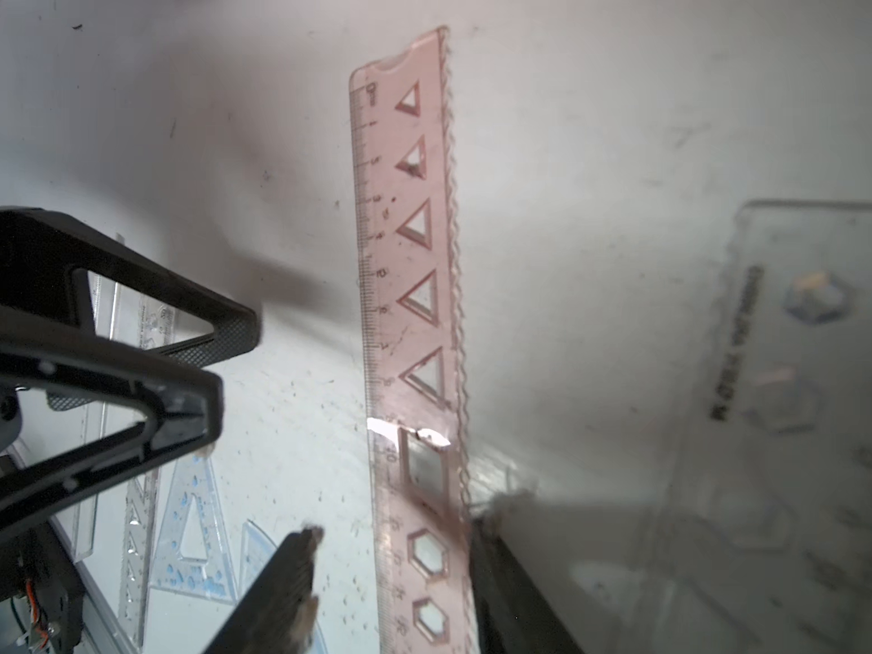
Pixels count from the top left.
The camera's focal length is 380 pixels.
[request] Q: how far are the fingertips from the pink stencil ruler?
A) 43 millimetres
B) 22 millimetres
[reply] A
